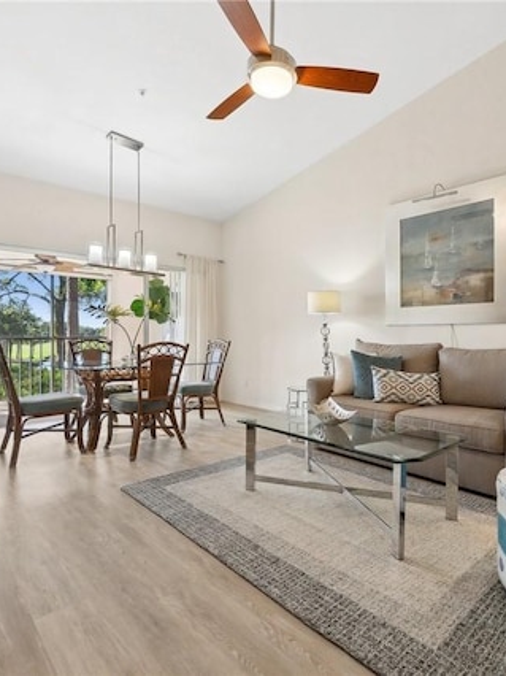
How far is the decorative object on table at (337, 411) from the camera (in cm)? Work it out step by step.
Edge pixels: (312, 407), (356, 414)
Physical span ≈ 32.1 cm
Span in pixels = √((356 − 312)² + (414 − 407)²) = 45 px
Focal length ≈ 420 px
Distance = focal length × physical span ÷ span in pixels = 420 × 32.1 ÷ 45 = 299.6 cm
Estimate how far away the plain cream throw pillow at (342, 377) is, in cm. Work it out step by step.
Edge pixels: (343, 354), (342, 395)
Physical span ≈ 37.1 cm
Span in pixels = √((343 − 342)² + (395 − 354)²) = 41 px
Distance = focal length × physical span ÷ span in pixels = 420 × 37.1 ÷ 41 = 380.0 cm
